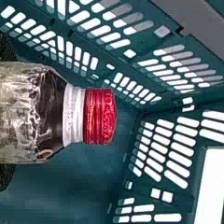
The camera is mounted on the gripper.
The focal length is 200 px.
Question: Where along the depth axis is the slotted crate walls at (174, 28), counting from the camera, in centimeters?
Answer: About 19.5 centimeters from the camera.

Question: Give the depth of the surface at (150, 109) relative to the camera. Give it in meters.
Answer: That's 0.376 meters.

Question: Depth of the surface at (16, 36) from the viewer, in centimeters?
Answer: Roughly 28.5 centimeters from the viewpoint.

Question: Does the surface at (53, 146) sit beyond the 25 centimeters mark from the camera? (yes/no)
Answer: no

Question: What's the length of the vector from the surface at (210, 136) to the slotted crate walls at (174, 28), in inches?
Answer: ~5.7 inches

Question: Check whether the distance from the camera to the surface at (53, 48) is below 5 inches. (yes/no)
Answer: no

